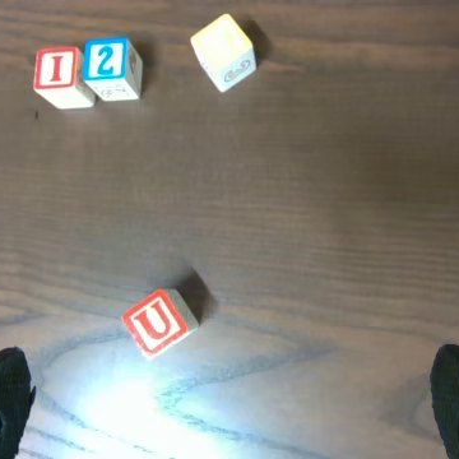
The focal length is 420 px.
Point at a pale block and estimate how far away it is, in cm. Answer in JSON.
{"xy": [114, 68], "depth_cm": 26.7}
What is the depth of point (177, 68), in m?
0.294
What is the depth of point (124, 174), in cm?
29.0
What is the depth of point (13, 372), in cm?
9.1
